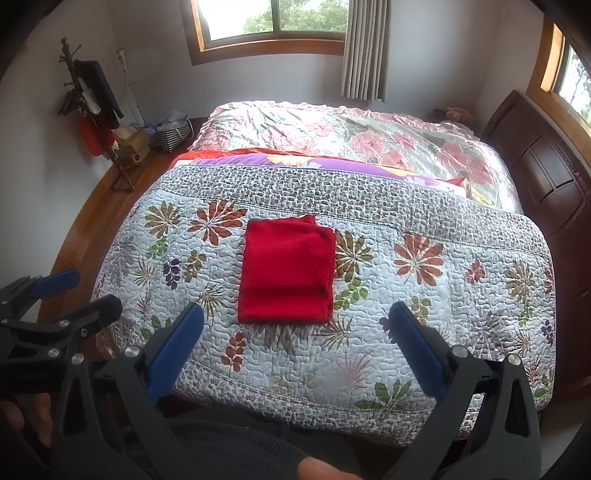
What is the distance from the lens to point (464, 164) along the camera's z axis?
3.100 feet

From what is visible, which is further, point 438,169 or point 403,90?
point 403,90

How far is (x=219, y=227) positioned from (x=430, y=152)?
1.18m

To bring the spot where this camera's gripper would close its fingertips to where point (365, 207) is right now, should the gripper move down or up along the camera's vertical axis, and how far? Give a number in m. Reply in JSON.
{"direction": "up", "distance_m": 0.134}

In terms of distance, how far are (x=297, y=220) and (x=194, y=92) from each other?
218.5 centimetres

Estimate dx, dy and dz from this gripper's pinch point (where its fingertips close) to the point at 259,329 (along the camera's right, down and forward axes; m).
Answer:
(-0.089, 0.169, 0.378)

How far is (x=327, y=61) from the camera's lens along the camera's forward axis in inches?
56.60

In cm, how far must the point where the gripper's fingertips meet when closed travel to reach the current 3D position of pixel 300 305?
39.5

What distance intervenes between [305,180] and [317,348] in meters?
0.48

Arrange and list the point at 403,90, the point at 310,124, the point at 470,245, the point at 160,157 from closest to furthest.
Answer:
1. the point at 470,245
2. the point at 310,124
3. the point at 403,90
4. the point at 160,157

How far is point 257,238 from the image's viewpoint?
0.60m

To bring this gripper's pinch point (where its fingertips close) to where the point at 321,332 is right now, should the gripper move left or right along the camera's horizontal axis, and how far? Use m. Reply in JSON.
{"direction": "right", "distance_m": 0.055}

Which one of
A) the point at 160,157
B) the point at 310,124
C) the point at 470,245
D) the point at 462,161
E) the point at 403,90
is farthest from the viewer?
the point at 160,157

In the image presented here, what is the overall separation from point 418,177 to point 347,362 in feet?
1.92

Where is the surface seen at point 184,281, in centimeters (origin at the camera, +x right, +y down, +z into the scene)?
(-31.1, 10.9, 56.5)

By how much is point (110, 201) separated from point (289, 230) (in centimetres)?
229.3

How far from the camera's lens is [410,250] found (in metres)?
0.57

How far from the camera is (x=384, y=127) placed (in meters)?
1.19

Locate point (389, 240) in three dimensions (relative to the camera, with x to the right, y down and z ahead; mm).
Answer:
(250, -5, 577)

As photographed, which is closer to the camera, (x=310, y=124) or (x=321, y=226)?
(x=321, y=226)

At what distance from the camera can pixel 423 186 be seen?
0.61 meters

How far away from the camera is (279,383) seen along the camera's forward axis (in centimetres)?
45.1

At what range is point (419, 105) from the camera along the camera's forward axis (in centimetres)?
152.3

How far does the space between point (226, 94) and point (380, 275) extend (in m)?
2.21

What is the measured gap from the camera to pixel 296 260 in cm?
55.1

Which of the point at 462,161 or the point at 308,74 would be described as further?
the point at 308,74

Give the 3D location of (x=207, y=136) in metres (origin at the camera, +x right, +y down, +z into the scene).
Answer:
(-0.565, -0.673, 1.250)
